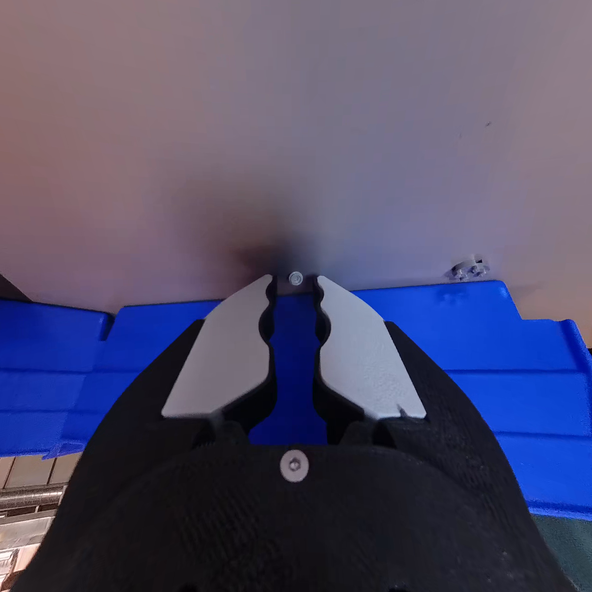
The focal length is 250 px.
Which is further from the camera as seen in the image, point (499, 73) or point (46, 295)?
point (46, 295)

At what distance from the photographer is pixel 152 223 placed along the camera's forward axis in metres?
0.103

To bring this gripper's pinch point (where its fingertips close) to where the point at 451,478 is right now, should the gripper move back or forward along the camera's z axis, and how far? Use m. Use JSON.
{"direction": "back", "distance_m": 0.093}

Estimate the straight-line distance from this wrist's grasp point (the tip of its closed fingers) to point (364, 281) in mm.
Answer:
42

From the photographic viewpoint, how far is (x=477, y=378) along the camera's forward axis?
0.373 feet

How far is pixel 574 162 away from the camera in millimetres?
72

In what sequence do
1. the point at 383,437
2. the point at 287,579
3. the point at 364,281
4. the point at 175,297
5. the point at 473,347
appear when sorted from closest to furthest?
the point at 287,579
the point at 383,437
the point at 473,347
the point at 364,281
the point at 175,297

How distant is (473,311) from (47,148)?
180mm

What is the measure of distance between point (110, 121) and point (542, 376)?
0.589ft

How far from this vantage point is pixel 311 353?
0.140 m

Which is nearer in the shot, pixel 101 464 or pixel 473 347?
pixel 101 464

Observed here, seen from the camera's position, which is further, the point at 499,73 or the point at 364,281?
the point at 364,281

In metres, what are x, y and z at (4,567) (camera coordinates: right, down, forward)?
(-3.835, 3.571, 3.267)

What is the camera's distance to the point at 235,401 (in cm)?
6.6

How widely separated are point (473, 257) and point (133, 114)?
0.144m

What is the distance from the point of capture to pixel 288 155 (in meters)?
0.073

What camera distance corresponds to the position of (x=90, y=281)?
159 mm

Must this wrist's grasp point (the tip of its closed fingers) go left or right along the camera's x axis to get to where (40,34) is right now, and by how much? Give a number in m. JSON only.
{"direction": "left", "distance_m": 0.050}

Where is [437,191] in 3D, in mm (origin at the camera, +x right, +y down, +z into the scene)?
(48, -35, 84)

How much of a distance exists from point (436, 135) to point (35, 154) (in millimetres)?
115

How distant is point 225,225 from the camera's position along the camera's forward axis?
10.4 cm

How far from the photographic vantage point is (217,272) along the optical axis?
0.469 feet

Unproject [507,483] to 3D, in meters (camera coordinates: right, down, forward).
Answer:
(0.044, 0.039, 0.051)

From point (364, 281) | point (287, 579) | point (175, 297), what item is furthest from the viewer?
point (175, 297)

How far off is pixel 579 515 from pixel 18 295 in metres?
0.327

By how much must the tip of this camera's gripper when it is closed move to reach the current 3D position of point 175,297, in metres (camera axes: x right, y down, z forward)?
(-0.088, 0.010, 0.038)

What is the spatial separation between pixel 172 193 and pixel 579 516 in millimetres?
181
